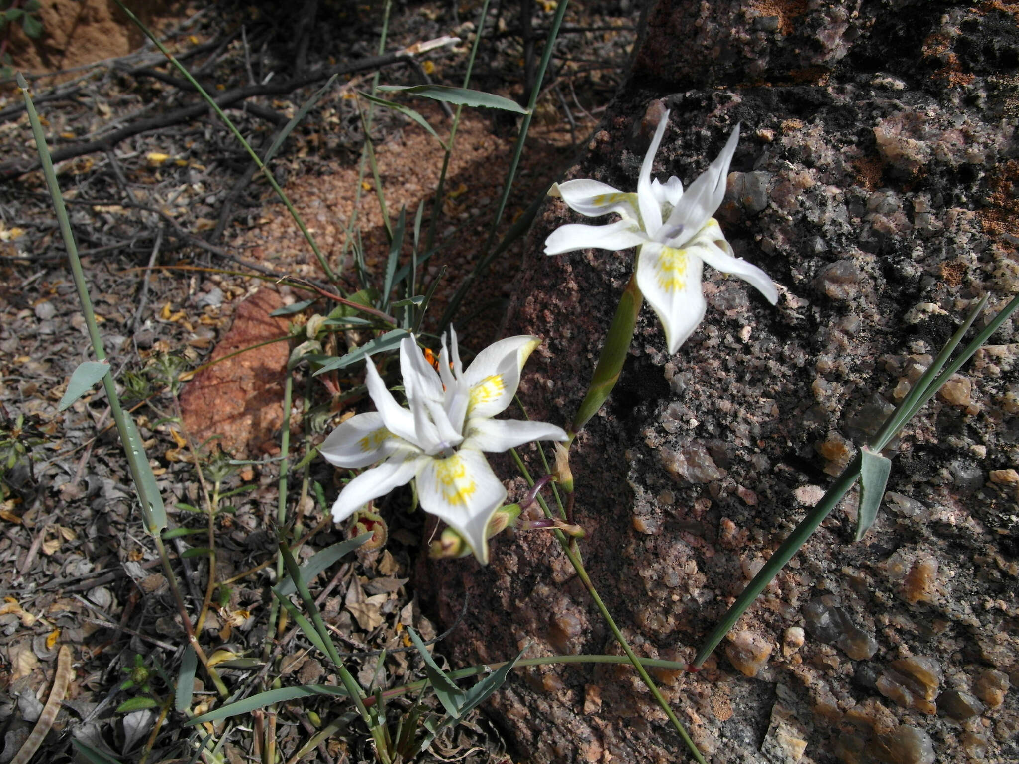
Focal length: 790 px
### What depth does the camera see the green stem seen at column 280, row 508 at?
267mm

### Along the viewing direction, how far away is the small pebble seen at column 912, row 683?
204mm

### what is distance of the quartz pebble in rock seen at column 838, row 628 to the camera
212mm

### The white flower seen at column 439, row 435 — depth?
184mm

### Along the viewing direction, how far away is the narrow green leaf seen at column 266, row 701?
213mm

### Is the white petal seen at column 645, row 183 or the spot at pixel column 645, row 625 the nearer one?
the white petal seen at column 645, row 183

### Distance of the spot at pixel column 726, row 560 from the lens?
221mm

